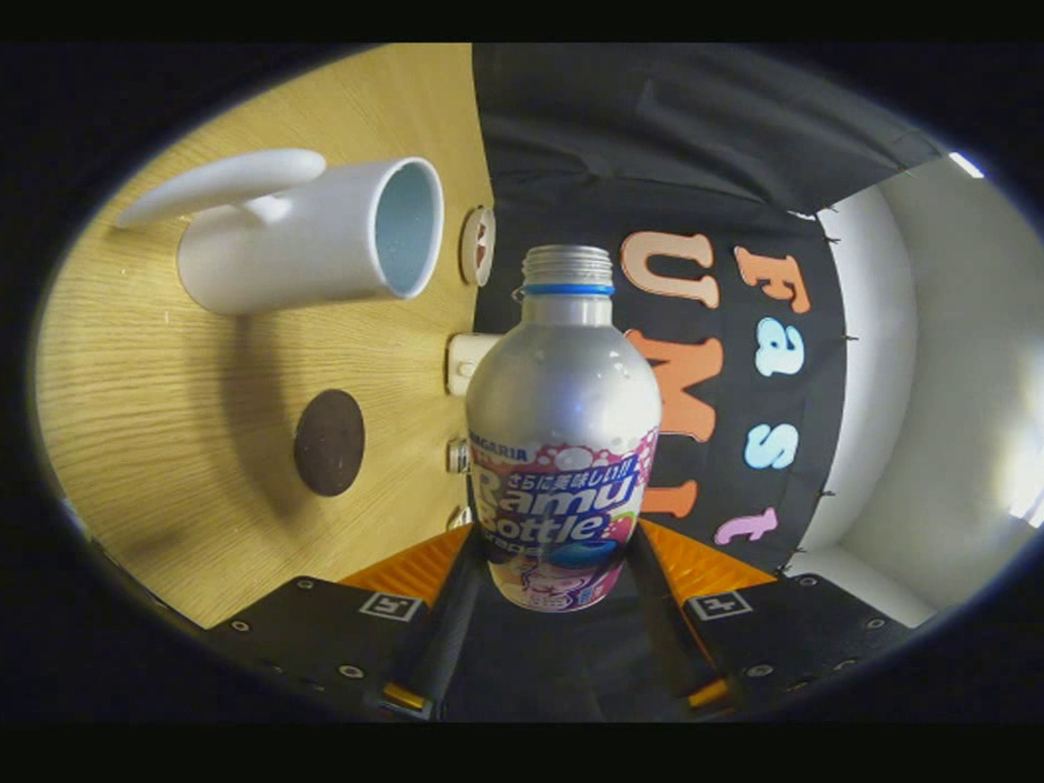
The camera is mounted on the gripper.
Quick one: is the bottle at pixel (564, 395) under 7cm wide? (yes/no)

Yes

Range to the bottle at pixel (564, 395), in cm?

About 9.2cm

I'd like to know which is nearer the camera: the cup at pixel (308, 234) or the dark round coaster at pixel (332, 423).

The cup

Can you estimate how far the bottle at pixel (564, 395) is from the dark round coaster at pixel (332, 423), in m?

About 0.209m

